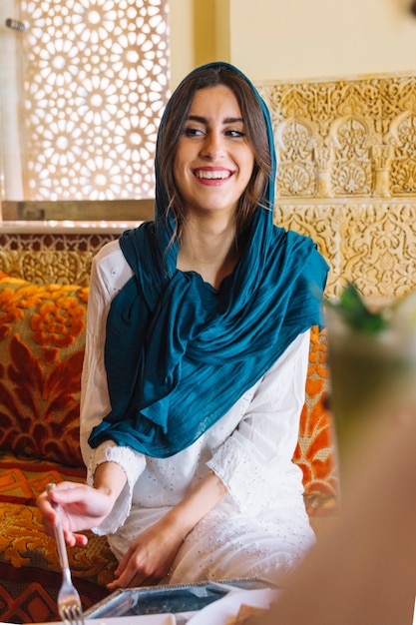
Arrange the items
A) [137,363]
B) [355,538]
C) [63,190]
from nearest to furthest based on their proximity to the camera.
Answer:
1. [355,538]
2. [137,363]
3. [63,190]

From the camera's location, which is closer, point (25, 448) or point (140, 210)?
point (25, 448)

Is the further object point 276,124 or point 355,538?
point 276,124

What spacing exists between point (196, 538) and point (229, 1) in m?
1.69

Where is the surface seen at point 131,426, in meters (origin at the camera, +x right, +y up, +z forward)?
(-0.15, -0.22, 1.42)

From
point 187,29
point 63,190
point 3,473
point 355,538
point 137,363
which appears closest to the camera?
point 355,538

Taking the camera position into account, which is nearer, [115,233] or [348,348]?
[348,348]

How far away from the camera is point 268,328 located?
1.49 metres

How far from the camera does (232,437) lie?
1.45 meters

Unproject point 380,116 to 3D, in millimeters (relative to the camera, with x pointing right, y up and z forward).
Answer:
(524, 596, 2281)

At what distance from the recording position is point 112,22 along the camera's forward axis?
2.80 meters

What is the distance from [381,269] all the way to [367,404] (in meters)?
1.94

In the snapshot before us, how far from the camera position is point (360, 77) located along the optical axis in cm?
226

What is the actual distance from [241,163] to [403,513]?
1.13m

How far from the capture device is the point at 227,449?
142 centimetres

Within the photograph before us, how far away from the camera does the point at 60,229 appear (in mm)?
2750

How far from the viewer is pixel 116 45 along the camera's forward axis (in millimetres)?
2805

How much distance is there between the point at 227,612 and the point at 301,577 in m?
0.33

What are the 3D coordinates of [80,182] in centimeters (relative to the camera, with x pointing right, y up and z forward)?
(-50, 51, 294)

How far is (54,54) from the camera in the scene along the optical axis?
2.90m

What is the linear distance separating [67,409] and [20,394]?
6.6 inches

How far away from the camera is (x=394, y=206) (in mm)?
2314

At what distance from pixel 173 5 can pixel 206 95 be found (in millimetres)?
1195
